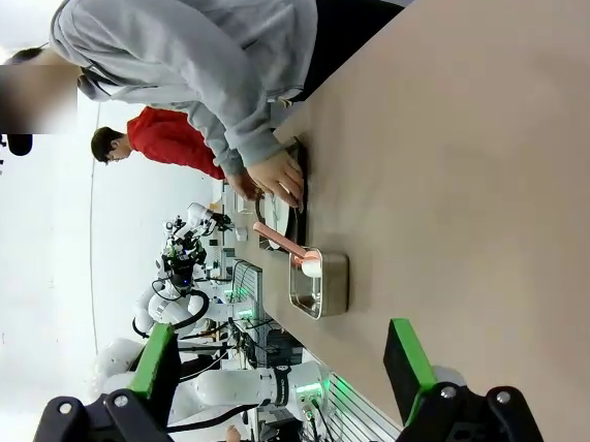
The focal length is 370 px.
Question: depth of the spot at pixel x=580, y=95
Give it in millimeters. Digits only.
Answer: 231

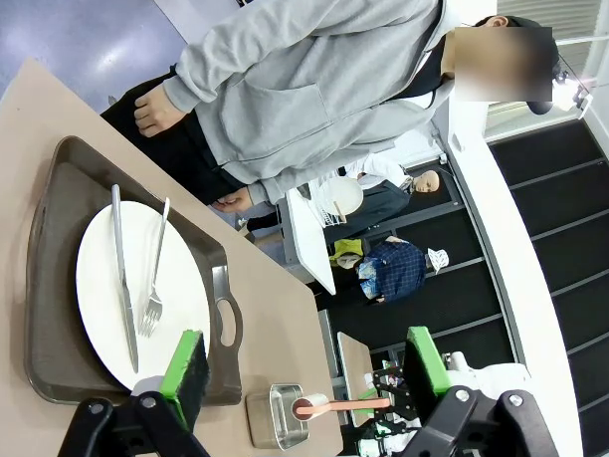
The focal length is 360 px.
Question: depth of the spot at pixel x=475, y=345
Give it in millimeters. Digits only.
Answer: 3599

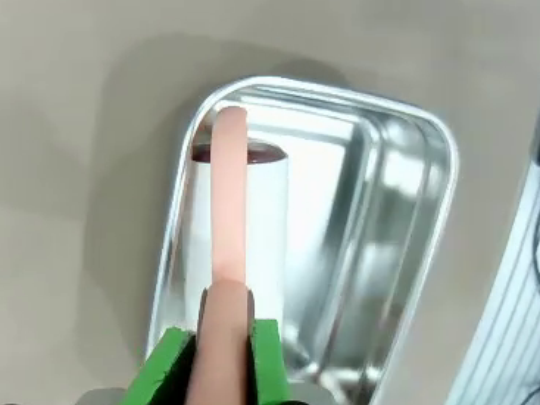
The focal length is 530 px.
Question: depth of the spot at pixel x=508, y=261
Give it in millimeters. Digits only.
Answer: 568

